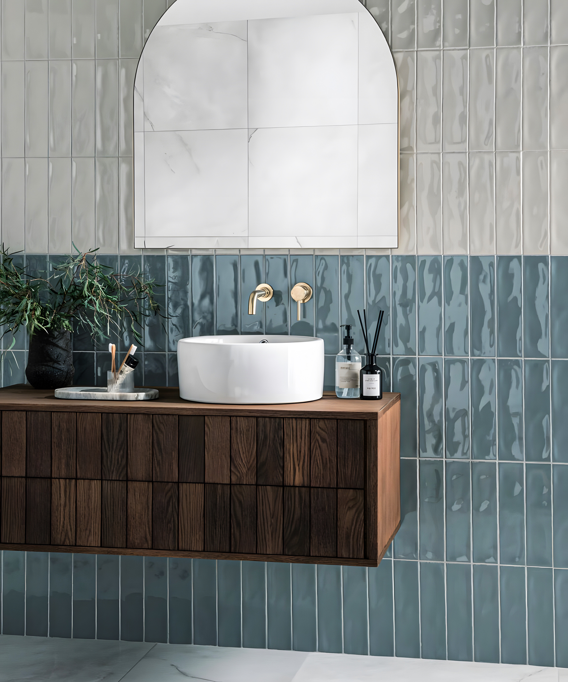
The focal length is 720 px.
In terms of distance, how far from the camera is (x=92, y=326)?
2.30m

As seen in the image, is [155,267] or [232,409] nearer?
[232,409]

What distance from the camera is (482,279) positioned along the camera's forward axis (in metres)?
2.19

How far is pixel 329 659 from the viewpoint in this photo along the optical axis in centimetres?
226

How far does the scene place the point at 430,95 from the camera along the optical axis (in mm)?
2189

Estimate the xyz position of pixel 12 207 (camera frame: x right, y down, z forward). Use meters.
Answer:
(-0.91, -0.45, 2.42)

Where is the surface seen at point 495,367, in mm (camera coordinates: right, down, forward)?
(639, 79, 2186)

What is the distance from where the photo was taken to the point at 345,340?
2135 mm

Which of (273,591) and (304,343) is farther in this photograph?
(273,591)

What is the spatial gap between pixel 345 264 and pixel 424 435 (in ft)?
1.92

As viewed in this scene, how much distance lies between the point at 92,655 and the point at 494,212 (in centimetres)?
186

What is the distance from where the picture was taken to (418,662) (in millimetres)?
2232

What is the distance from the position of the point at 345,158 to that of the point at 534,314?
0.74 m

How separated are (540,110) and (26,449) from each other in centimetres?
176

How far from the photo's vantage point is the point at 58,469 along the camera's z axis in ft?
6.42

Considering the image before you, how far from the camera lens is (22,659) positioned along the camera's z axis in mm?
2271

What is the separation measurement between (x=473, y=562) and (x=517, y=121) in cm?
134

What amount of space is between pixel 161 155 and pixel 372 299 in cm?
82

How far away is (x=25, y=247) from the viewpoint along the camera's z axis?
2422mm

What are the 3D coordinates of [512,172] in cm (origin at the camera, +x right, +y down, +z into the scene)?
(68, -50, 216)

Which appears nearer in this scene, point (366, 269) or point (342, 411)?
point (342, 411)
